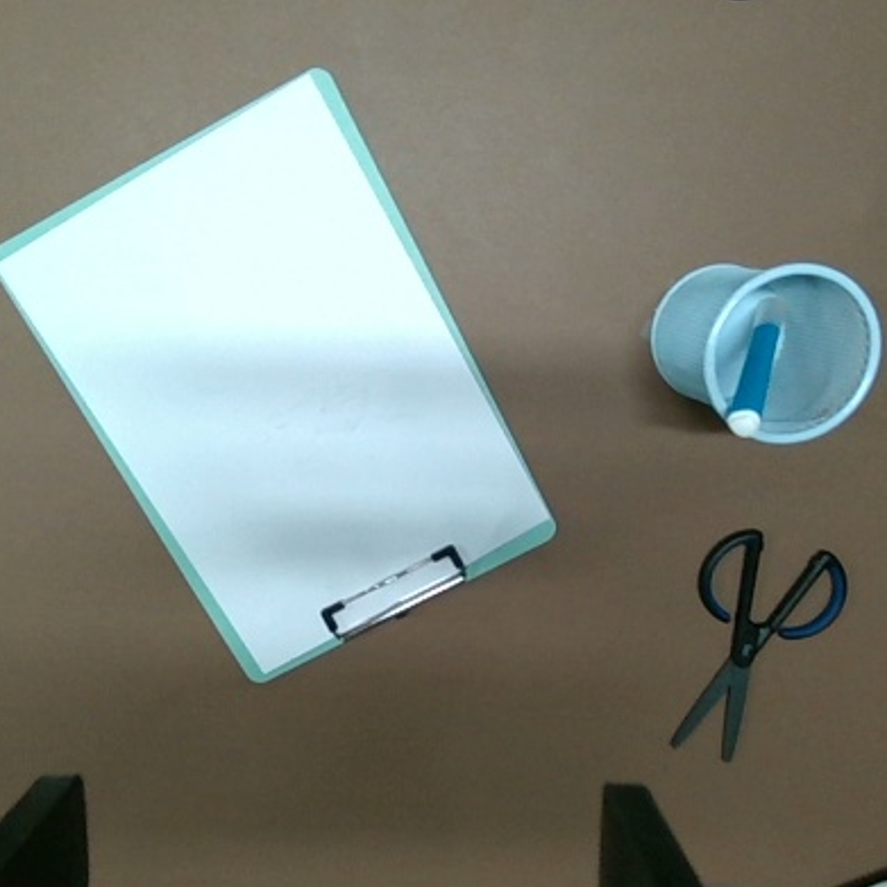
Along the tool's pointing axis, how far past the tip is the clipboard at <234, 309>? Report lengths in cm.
approximately 36.9 centimetres
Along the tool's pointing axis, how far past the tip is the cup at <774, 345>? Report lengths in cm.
approximately 32.5 centimetres
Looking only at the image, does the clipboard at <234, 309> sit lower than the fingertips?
no
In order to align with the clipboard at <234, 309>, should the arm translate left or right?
left
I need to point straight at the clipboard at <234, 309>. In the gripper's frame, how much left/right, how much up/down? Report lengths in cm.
left: 8.8 centimetres, up: 12.1 centimetres
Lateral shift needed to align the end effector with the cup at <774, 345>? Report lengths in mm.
right: 213 millimetres
